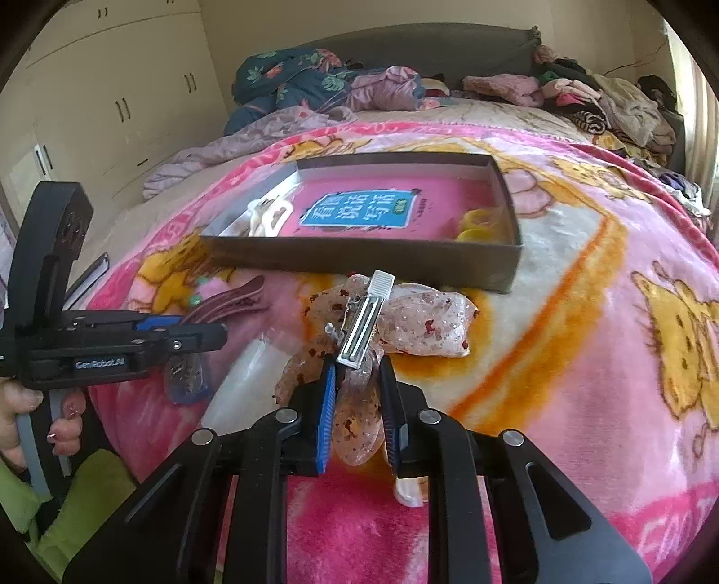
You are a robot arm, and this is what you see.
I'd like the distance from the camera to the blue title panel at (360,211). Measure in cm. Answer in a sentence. The z-distance from the camera to the blue title panel at (360,211) is 29.9 cm.
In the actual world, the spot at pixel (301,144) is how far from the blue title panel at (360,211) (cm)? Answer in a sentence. The real-world distance between the spot at pixel (301,144) and the blue title panel at (360,211) is approximately 43.6 cm.
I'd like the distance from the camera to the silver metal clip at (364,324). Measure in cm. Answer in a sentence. Looking through the camera, the silver metal clip at (364,324) is about 12.1 cm away.
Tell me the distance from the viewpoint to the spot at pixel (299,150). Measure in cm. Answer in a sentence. The estimated depth of the spot at pixel (299,150) from the camera is 59.0 cm.
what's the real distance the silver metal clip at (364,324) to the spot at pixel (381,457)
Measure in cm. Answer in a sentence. The distance separating the silver metal clip at (364,324) and the spot at pixel (381,457) is roughly 7.6 cm.
